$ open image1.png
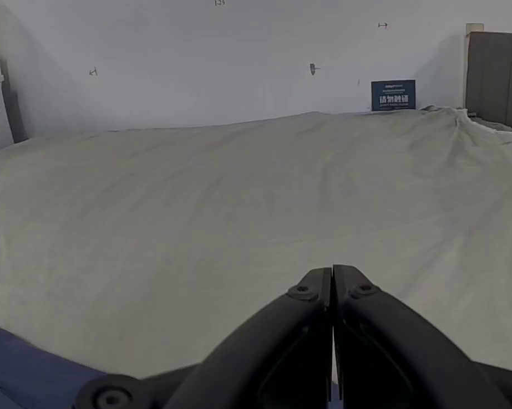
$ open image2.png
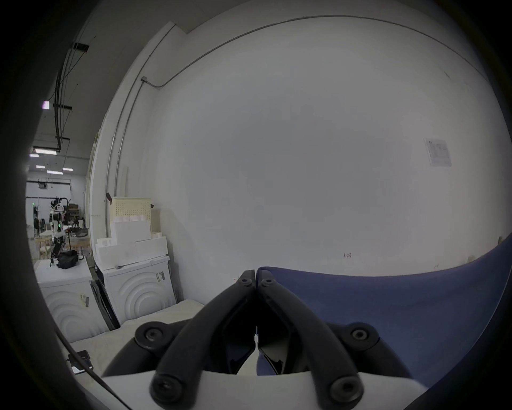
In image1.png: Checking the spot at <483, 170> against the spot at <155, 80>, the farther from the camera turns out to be the spot at <155, 80>.
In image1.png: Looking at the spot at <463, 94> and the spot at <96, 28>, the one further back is the spot at <96, 28>.
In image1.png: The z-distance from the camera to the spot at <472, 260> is 36.4 cm.
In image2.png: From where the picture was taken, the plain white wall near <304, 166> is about 72.4 cm away.
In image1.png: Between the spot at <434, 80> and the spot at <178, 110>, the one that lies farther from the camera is the spot at <178, 110>.
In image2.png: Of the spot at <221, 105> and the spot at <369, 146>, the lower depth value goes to the spot at <369, 146>.
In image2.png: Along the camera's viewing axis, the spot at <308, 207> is 71.6 cm out.
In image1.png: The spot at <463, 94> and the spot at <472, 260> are 92.4 cm apart.
